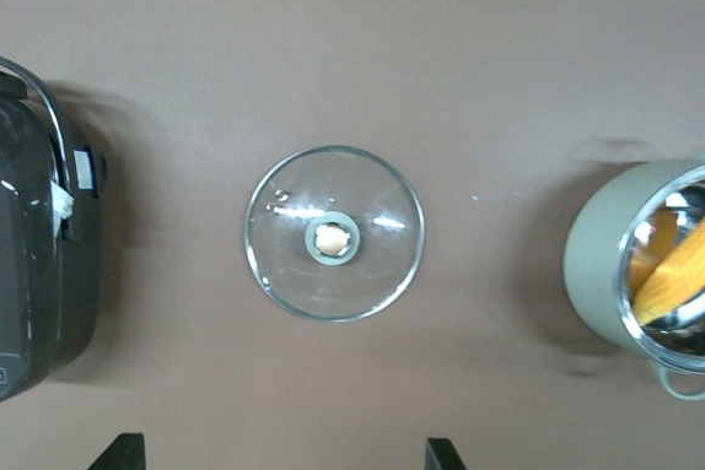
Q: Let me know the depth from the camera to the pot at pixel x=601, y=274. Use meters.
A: Roughly 0.541 meters from the viewpoint.
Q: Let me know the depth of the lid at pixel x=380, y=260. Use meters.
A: Roughly 0.656 meters from the viewpoint.
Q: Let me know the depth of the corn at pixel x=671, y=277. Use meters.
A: Roughly 0.577 meters from the viewpoint.
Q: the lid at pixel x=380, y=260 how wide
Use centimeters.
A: 24.4 centimeters
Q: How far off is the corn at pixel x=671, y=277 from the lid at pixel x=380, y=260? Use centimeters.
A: It's about 35.6 centimeters.
